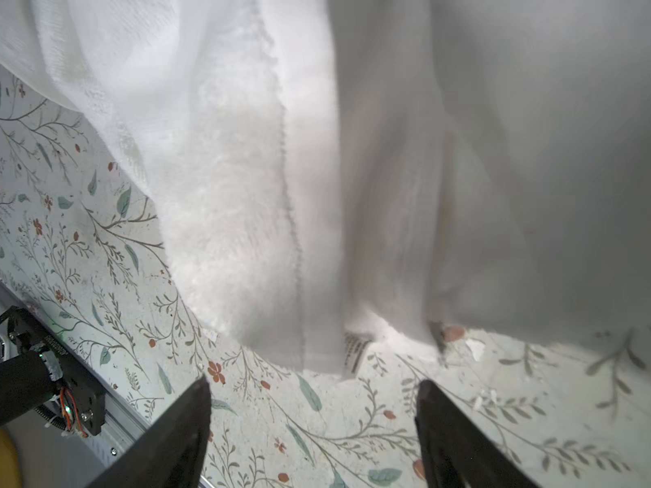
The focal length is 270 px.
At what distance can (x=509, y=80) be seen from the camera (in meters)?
0.11

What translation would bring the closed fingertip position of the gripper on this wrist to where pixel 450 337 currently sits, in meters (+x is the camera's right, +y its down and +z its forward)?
(0.065, -0.006, 0.040)

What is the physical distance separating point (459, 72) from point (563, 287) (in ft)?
0.30

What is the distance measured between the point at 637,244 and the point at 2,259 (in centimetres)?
61.6

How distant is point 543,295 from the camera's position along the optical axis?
0.12 meters

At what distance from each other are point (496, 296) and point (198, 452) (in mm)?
125

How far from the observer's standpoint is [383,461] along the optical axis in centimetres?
16.6

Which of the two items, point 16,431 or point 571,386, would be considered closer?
point 571,386

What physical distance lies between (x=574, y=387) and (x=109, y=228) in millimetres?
327

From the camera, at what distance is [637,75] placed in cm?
9.3

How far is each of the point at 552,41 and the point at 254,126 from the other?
11.0cm

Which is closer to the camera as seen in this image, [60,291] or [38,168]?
[38,168]

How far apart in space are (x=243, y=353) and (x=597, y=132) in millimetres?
214

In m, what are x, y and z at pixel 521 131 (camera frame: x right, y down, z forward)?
(0.075, -0.041, 0.108)

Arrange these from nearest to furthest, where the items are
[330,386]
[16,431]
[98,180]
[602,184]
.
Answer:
[602,184]
[330,386]
[98,180]
[16,431]

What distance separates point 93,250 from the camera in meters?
0.26

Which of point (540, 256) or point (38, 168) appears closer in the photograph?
point (540, 256)

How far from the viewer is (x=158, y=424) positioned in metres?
0.07

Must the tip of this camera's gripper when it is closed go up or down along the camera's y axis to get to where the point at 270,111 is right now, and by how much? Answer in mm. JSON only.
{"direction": "up", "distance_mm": 80}

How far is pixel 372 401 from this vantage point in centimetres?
16.0

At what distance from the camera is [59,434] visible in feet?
1.28

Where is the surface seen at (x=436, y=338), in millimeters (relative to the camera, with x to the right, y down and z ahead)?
(54, 43, 138)

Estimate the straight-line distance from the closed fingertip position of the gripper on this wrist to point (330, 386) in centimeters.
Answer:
8.3

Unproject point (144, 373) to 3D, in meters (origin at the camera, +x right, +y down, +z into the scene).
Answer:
(-0.176, 0.117, 0.260)

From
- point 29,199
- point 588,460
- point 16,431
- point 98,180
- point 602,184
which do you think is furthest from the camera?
point 16,431

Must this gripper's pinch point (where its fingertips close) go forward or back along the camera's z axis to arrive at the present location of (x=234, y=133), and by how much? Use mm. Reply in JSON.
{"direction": "back", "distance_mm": 20}

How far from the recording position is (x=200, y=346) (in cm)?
21.6
